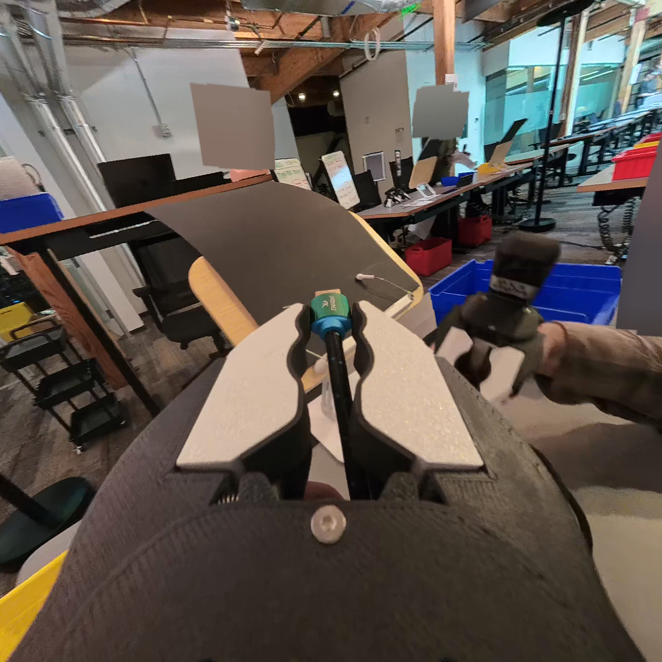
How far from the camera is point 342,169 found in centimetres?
172.3

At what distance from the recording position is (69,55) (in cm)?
292.1

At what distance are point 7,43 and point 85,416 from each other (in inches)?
109.49

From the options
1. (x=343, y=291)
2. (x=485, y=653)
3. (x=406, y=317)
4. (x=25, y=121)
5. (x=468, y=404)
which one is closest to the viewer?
(x=485, y=653)

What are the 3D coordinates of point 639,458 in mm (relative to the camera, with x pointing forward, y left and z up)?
(339, -373, -153)

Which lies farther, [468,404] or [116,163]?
[116,163]

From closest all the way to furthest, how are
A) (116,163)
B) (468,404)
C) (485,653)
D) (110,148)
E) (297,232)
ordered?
(485,653) < (468,404) < (297,232) < (116,163) < (110,148)

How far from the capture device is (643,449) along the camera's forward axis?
346mm

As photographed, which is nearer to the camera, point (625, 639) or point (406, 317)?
point (625, 639)

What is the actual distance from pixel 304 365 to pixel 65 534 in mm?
589

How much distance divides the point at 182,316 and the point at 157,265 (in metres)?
0.36

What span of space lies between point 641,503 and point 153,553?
0.47 m

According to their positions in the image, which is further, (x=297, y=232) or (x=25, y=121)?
(x=25, y=121)

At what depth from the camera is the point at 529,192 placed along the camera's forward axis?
160.77 inches

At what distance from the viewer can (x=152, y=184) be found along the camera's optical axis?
4.551 feet

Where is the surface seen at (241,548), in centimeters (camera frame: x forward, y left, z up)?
(4.6, 1.5, -3.6)

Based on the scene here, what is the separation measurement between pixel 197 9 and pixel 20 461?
14.546 ft

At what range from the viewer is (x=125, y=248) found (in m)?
3.52

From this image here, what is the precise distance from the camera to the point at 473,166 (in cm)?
341.8

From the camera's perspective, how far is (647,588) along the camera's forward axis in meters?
0.25

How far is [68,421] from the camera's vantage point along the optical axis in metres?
2.05

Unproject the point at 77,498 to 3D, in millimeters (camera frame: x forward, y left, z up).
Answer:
(1320, 1188, -785)

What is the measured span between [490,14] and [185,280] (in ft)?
23.35
